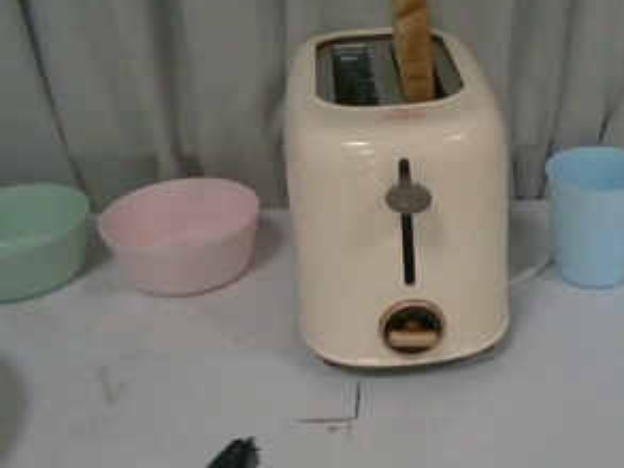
Q: How far apart are point (324, 405) and point (608, 254) in real space, point to point?
a. 1.089 metres
b. 0.498 metres
c. 2.379 metres
d. 0.228 metres
A: d. 0.228 metres
Q: Please report the distance between the lens and point (576, 92).
a. 0.381 metres
b. 0.227 metres
c. 0.639 metres
d. 1.072 metres
A: c. 0.639 metres
Q: Let me check the distance from point (397, 356) to point (576, 92).
a. 0.274 metres
b. 0.967 metres
c. 0.515 metres
A: a. 0.274 metres
Q: Distance from point (297, 81) to point (363, 254)?
a. 0.089 metres
b. 0.130 metres
c. 0.060 metres
d. 0.191 metres
A: b. 0.130 metres
Q: Camera distance of point (297, 81)?
a. 0.543 metres
b. 0.144 metres
c. 0.279 metres
d. 0.074 metres
A: a. 0.543 metres
Q: the depth at point (429, 373)?
a. 1.023 metres
b. 0.525 metres
A: b. 0.525 metres
Q: How far into the scene is point (397, 356), counting from the camera?
a. 0.296 metres
b. 0.859 metres
c. 1.464 metres
d. 0.504 metres
A: d. 0.504 metres
